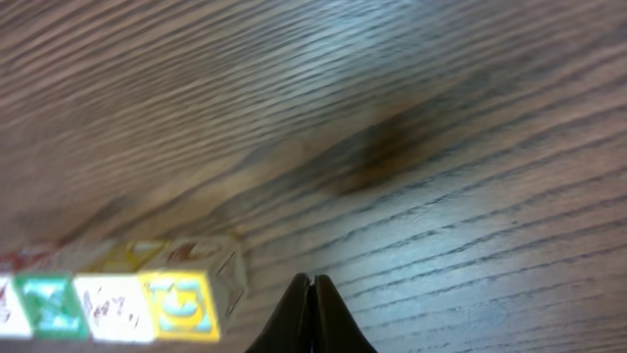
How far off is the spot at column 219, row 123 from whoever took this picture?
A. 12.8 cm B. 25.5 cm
A
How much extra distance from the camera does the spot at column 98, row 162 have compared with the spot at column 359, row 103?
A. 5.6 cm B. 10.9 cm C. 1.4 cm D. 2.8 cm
D
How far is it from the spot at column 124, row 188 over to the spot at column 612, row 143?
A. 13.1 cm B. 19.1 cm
B
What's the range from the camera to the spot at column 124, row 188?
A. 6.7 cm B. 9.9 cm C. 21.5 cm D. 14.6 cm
D
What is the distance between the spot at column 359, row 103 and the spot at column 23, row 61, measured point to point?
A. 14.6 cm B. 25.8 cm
A
